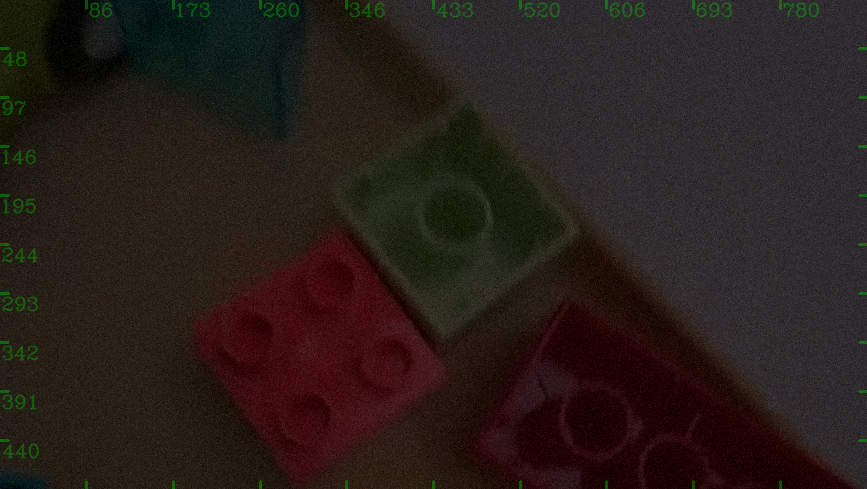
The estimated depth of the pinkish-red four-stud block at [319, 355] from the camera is 0.144 m.
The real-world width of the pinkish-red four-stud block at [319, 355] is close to 0.032 m.
